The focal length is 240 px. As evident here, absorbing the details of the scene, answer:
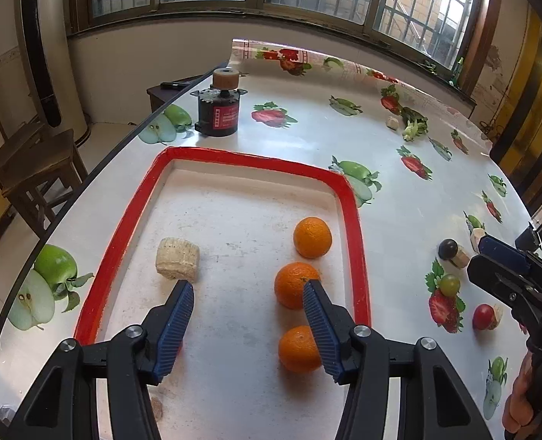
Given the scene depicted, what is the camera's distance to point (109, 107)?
1.407 m

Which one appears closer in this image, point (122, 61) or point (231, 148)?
point (231, 148)

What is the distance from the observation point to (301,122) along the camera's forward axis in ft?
1.226

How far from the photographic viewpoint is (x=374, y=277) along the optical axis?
0.711 ft

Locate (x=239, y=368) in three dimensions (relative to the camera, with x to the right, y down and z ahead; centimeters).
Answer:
(-2.1, 10.7, 14.7)

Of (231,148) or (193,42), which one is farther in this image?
(193,42)

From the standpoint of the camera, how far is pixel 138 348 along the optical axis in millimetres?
64

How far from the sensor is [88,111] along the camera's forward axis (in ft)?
4.663

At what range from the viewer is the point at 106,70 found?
114.7 cm

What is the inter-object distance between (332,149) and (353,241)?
0.174m

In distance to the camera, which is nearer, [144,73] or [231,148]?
[231,148]

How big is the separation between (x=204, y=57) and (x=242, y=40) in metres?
0.966

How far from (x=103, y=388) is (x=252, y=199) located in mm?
224

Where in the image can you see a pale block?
(177, 259)

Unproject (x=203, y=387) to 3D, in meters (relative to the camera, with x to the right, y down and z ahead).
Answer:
(-0.045, 0.118, 0.133)

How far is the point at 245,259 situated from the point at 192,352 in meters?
0.090

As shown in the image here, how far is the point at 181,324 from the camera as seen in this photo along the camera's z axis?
90 millimetres

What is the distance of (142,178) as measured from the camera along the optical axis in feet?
0.767

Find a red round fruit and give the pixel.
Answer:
(483, 316)

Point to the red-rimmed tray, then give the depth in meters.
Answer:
(358, 240), 0.207 meters
